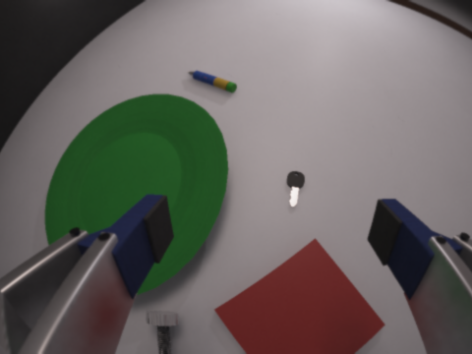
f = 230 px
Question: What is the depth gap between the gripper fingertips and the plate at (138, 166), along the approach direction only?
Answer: Around 0.135 m to go.

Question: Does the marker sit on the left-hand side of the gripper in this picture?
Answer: yep

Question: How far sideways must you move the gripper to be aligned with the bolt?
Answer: 0.086 m left, more or less.

